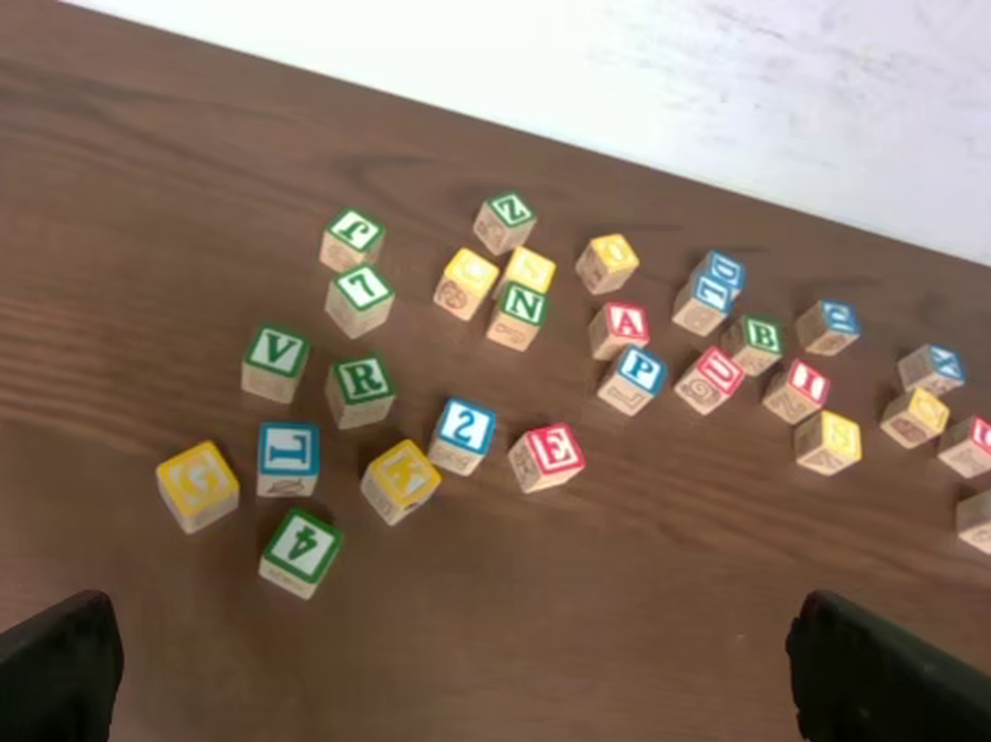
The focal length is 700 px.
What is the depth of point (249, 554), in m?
0.362
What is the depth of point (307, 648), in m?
0.347
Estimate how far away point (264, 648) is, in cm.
34.2
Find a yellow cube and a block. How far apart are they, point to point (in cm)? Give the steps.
Yellow cube: at (404, 475), depth ≈ 37.5 cm
Block: at (198, 485), depth ≈ 34.2 cm
Difference in the image plane ≈ 9.9 cm
Depth difference = 37.5 - 34.2 = 3.3 cm
Distance = sqrt(difference in the image plane^2 + depth difference^2) = sqrt(9.9^2 + 3.3^2) = 10.4 cm
